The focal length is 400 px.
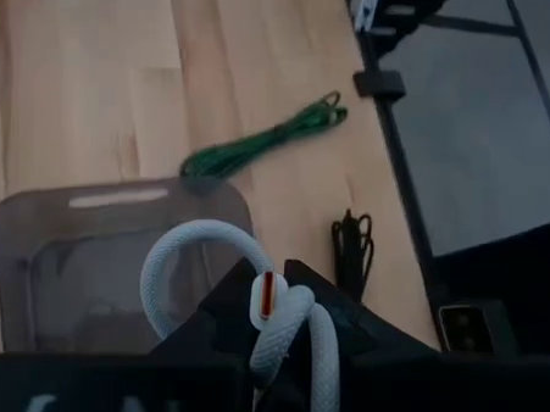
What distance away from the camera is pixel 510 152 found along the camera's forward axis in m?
1.77

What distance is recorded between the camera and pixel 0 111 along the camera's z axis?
26.7 centimetres

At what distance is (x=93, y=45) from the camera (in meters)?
0.31

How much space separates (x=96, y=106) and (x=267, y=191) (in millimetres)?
153

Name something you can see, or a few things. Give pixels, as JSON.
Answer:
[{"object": "small red-marked band", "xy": [265, 299]}, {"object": "white USB-C cable", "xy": [325, 366]}]

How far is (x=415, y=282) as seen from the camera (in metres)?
0.38

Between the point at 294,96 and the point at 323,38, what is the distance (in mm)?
87

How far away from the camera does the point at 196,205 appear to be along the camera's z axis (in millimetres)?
308

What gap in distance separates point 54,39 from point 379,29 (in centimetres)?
34.2

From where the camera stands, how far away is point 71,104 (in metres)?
0.29

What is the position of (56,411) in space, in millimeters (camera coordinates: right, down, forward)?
(-19, 18, 33)

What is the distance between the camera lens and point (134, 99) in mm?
313

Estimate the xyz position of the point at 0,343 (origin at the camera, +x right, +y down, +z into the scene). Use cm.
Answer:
(-17.2, 8.6, 22.9)

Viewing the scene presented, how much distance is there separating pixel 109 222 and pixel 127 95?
0.11m

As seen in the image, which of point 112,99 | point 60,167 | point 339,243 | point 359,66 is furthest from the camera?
point 359,66

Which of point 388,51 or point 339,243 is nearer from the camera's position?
point 339,243

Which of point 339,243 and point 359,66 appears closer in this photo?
point 339,243

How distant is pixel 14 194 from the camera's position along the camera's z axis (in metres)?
0.26
